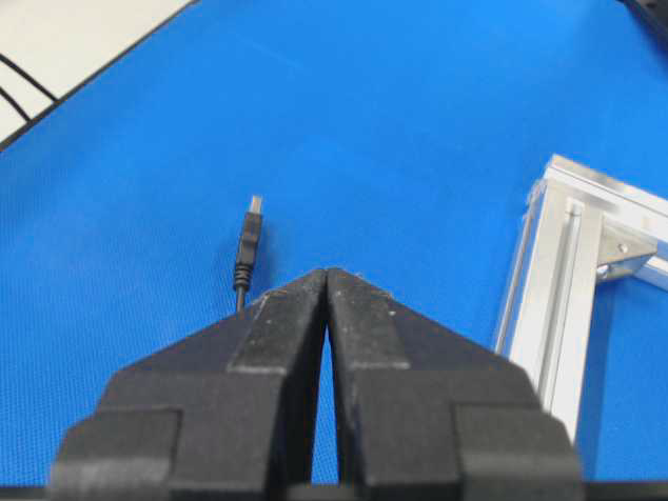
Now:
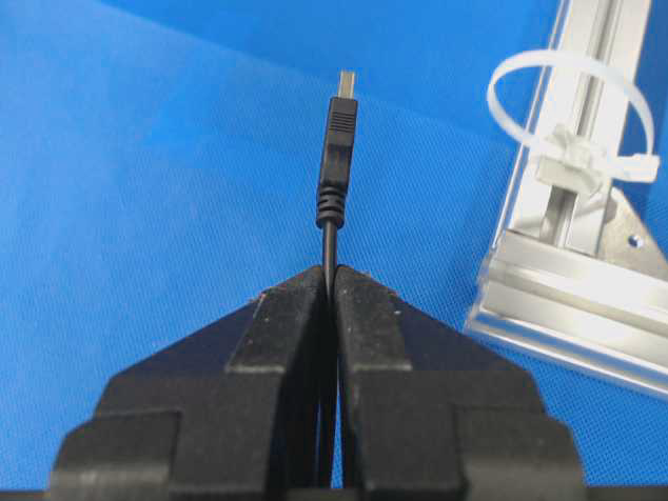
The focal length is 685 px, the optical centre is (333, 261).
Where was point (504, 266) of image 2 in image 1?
out of view
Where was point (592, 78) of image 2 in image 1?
out of view
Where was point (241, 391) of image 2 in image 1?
on the gripper
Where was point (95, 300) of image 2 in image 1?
out of view
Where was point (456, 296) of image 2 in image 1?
out of view
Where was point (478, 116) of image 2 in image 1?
out of view
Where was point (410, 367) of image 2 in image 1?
on the gripper
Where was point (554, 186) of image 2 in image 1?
out of view
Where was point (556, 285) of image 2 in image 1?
out of view
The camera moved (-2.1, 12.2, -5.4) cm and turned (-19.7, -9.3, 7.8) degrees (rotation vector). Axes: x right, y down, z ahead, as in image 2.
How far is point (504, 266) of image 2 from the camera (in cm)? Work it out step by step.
Same point in image 1: out of view, so can't triangulate
Depth by eye ≈ 21.7 cm
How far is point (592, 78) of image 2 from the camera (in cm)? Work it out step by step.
Same point in image 1: out of view, so can't triangulate
Depth by eye ≈ 24.2 cm
